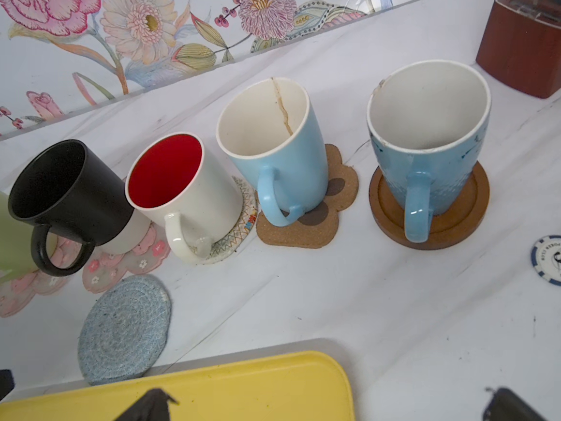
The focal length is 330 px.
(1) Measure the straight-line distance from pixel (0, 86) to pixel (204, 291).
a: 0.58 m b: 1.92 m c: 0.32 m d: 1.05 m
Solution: a
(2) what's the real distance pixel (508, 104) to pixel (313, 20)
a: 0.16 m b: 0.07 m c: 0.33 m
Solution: c
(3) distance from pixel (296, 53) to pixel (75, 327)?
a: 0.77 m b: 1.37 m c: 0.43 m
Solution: c
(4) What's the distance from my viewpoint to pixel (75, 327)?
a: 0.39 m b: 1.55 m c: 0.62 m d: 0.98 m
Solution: a
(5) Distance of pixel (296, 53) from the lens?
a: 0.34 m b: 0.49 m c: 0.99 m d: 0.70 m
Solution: b
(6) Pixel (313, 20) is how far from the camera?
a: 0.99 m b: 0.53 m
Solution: b
